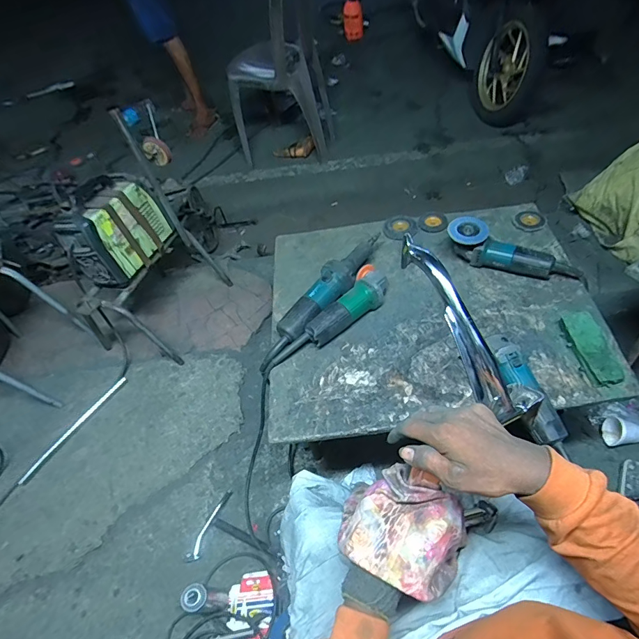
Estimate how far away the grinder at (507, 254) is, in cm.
99.9
